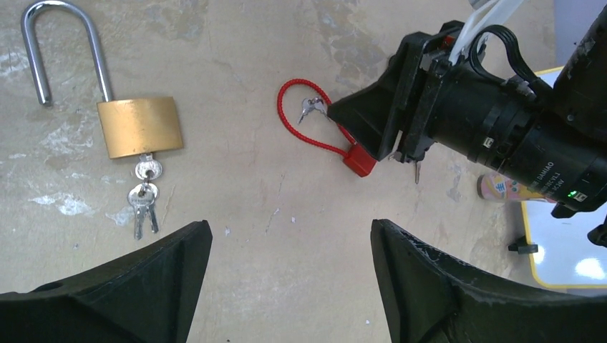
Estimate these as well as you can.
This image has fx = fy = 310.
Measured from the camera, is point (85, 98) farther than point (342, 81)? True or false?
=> false
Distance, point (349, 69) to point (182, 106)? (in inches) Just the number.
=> 7.9
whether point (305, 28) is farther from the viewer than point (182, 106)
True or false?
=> true
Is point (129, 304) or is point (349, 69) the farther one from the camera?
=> point (349, 69)
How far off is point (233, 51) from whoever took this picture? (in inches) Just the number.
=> 11.9
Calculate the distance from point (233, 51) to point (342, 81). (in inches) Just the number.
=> 5.2
